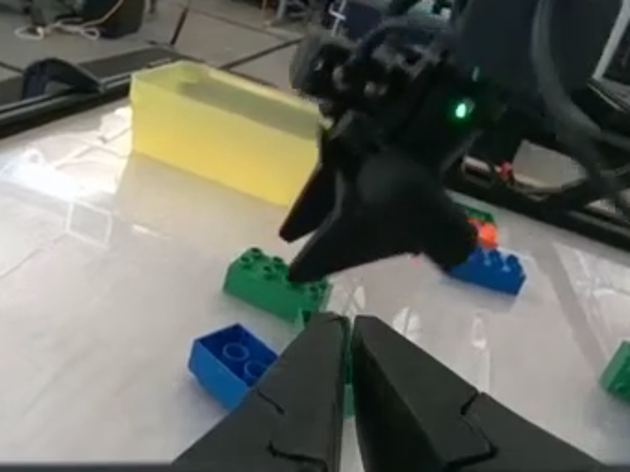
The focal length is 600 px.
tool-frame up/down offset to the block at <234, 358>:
down 10.6 cm
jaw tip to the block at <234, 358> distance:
20.0 cm
